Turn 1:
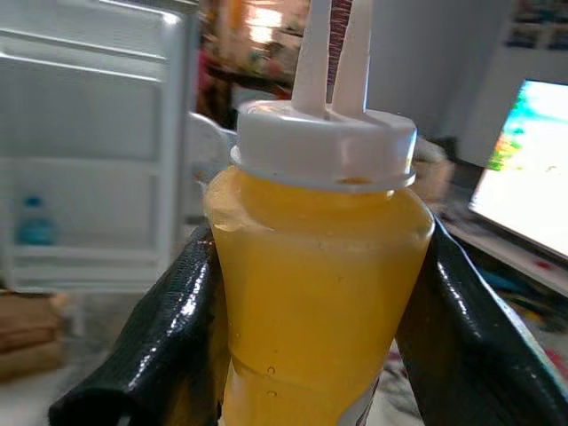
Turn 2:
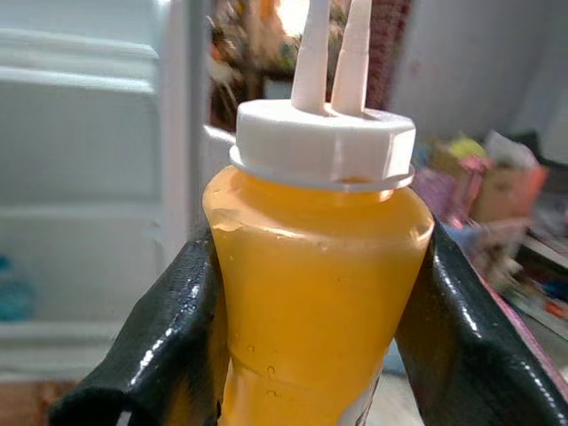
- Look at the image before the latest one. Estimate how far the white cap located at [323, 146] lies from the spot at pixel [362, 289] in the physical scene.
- Roughly 1.0 inches.
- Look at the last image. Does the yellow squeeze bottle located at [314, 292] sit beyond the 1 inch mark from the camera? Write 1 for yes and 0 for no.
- 1
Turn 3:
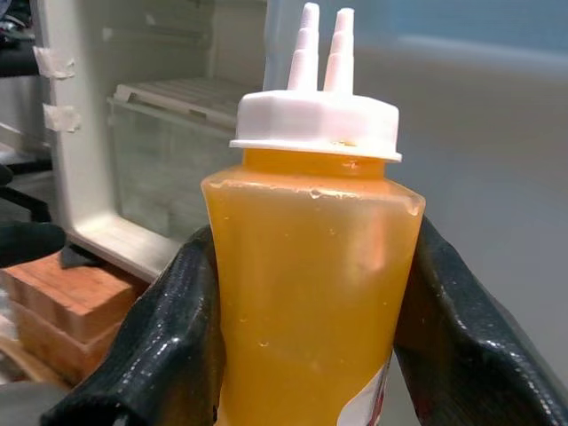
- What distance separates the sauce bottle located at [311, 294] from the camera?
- Roughly 2.6 inches.
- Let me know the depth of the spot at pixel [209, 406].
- Roughly 2.5 inches.
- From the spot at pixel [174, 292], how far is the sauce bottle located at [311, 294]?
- Roughly 1.0 inches.
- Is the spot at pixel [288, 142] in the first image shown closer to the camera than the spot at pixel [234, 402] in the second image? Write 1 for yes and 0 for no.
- 1
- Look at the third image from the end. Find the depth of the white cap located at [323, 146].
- Roughly 2.4 inches.
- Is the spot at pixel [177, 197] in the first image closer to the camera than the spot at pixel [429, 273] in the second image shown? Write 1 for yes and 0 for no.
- 0
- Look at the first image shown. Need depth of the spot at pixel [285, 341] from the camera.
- Roughly 2.8 inches.
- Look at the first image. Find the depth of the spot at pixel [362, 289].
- Roughly 2.5 inches.
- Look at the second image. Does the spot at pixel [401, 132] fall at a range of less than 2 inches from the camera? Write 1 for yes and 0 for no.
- 0
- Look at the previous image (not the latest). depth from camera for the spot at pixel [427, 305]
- Roughly 2.6 inches.
